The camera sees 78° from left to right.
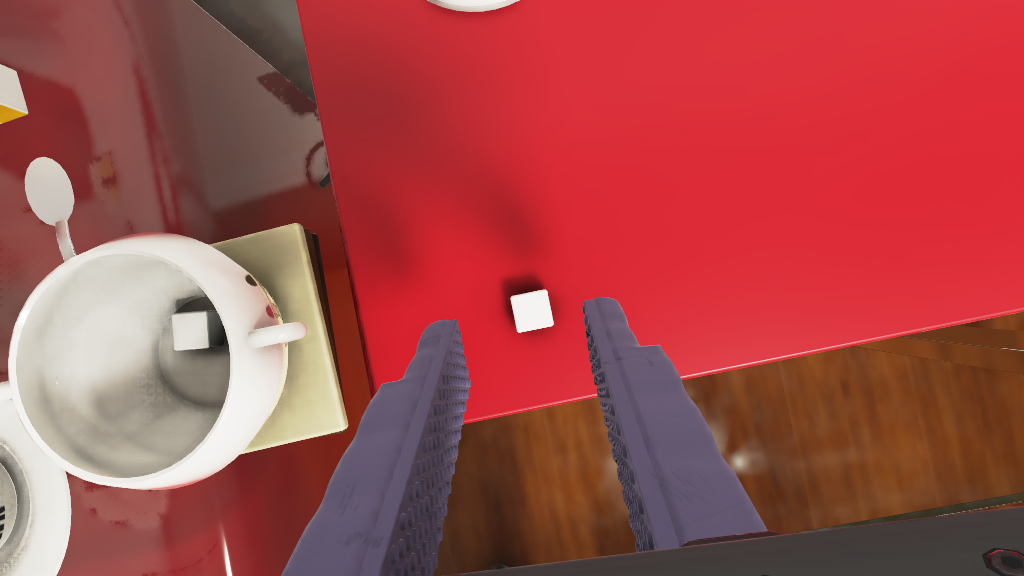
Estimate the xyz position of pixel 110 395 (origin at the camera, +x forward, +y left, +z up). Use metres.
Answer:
(0.248, 0.159, -0.042)

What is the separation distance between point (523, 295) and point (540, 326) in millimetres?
14

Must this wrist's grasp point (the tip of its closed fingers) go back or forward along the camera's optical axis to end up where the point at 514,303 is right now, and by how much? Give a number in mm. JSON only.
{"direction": "forward", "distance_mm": 44}

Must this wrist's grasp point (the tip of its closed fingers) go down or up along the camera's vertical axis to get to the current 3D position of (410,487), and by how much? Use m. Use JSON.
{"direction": "down", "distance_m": 0.019}

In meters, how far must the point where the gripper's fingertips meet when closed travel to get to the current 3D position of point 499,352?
0.058

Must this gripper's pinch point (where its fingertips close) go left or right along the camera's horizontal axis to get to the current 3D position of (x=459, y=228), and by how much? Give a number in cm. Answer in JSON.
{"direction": "left", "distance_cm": 2.7}

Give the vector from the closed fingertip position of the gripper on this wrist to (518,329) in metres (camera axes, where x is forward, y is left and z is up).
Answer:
(0.044, 0.002, 0.002)

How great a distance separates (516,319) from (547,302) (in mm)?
14

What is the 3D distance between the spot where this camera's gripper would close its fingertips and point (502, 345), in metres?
0.057

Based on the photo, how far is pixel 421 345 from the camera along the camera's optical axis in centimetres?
18.7

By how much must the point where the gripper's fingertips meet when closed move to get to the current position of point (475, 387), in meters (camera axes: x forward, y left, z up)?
(0.057, 0.020, -0.024)

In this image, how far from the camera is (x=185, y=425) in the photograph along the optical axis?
254mm

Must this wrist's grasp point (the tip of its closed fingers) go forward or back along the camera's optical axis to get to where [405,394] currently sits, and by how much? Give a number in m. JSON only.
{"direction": "back", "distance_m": 0.055}

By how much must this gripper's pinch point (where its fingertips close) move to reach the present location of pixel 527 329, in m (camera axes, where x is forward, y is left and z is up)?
(0.044, -0.002, 0.002)

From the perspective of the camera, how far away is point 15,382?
21.0cm

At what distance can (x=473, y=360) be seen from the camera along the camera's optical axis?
26.4 centimetres

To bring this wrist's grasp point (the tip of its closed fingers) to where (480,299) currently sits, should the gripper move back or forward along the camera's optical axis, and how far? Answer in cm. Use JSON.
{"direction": "forward", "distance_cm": 5.7}

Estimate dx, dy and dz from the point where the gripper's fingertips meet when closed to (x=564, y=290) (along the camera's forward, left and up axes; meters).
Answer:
(0.055, -0.017, 0.017)

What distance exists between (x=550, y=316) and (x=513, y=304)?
0.016 metres

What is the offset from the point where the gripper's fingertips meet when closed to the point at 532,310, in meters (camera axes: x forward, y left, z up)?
(0.044, -0.004, 0.009)
